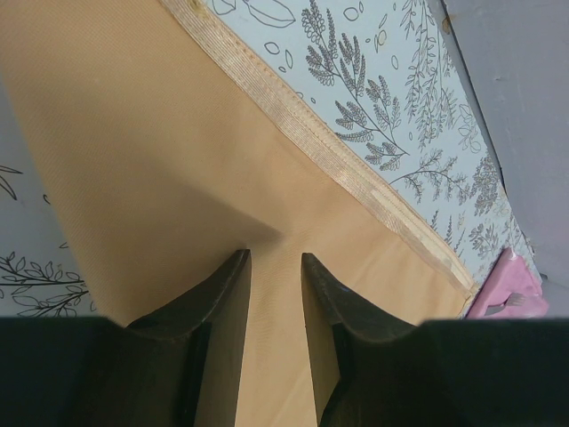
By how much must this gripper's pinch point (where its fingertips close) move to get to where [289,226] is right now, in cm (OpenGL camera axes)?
(0.7, 1.4, -1.4)

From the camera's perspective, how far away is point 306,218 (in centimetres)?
16.9

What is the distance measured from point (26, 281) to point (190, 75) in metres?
0.080

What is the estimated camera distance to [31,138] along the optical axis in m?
0.090

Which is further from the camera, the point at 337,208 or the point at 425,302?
the point at 425,302

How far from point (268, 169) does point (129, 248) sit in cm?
6.1

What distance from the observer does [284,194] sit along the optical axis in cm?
15.4

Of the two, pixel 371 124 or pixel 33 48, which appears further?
pixel 371 124

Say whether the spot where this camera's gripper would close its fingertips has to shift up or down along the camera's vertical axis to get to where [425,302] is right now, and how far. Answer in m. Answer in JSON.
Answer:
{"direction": "down", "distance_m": 0.059}

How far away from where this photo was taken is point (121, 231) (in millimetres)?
114

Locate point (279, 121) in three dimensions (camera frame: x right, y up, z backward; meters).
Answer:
(0.001, 0.038, -0.138)

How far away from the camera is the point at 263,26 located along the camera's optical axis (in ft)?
0.389

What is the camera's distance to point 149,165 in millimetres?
112

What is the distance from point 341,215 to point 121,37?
0.129 m

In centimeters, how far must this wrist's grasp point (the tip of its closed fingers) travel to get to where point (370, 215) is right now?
7.9

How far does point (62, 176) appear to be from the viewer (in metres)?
0.097

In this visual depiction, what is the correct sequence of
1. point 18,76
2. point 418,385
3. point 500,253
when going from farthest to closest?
point 500,253, point 18,76, point 418,385

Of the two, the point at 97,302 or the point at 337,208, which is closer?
the point at 97,302

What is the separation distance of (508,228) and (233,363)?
41.5 centimetres

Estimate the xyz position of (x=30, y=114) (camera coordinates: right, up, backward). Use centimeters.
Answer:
(-6.3, 2.6, -8.8)

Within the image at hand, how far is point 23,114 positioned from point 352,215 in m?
0.151

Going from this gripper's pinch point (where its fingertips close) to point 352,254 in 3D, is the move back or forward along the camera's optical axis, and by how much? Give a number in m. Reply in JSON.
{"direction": "forward", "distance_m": 0.058}

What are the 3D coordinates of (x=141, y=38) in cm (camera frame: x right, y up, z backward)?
(-3.8, 5.0, -9.7)

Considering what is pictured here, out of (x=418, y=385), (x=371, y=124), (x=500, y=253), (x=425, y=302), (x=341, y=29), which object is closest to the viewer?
(x=418, y=385)

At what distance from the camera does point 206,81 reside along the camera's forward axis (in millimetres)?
114

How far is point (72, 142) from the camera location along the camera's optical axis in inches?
3.79

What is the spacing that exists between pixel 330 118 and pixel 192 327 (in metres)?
0.115
